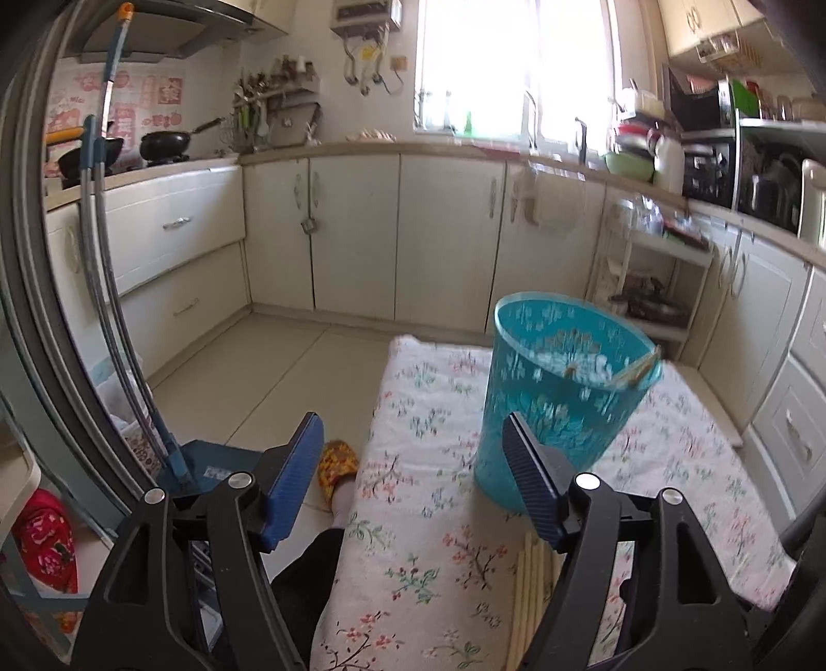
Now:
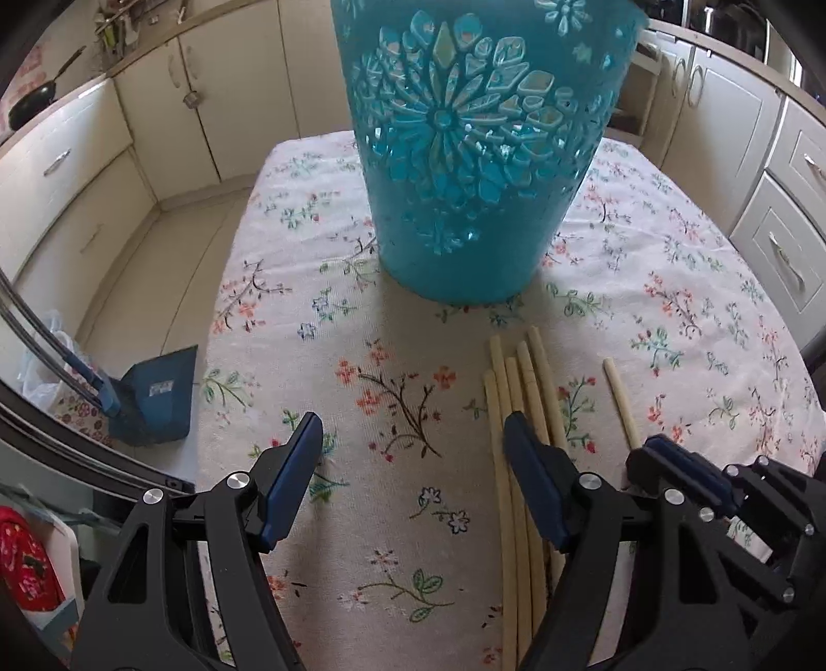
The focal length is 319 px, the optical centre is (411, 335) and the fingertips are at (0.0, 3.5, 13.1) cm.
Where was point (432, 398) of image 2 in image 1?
[492, 561]
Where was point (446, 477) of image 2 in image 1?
[492, 600]
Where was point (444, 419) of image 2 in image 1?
[496, 572]
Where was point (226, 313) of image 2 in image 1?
[373, 486]
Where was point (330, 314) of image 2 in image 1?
[442, 504]
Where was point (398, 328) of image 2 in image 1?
[481, 520]
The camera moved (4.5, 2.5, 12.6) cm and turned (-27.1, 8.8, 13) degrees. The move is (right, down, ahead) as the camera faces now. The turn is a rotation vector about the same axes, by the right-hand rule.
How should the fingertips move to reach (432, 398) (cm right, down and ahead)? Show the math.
Match in image 1: (492, 561)
Lens distortion: too large to triangulate
Estimated depth ≈ 13.6 cm
Right of the camera = (x - centre x) · depth / focal length = (432 - 411) · 13.6 / 319 = 0.9 cm
Down from the camera = (y - centre y) · depth / focal length = (398 - 335) · 13.6 / 319 = 2.7 cm
From the fingertips = (right, down, depth) - fingertips = (0.9, 2.7, 13.6) - (0.0, 3.5, 13.1) = (0.9, -0.8, 0.5) cm
Between the fingers? maybe
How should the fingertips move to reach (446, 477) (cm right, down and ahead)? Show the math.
Match in image 1: (492, 600)
Lens distortion: too large to triangulate
Estimated depth ≈ 11.6 cm
Right of the camera ≈ 1.4 cm
Down from the camera ≈ 5.6 cm
From the fingertips = (right, down, depth) - fingertips = (1.4, 5.6, 11.6) - (0.0, 3.5, 13.1) = (1.4, 2.1, -1.5) cm
Between the fingers? maybe
